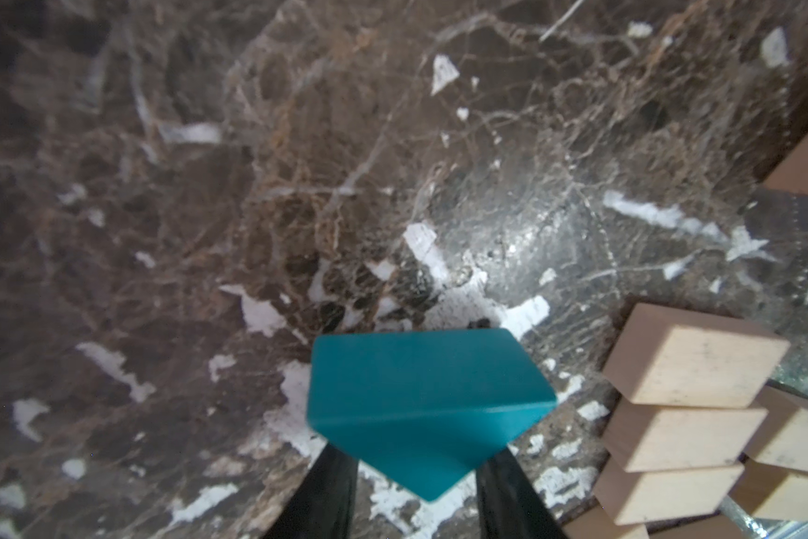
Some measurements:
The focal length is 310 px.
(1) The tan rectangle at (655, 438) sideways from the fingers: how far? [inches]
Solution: Right 3.5 in.
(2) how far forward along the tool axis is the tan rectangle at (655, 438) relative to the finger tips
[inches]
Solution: Approx. 0.5 in.
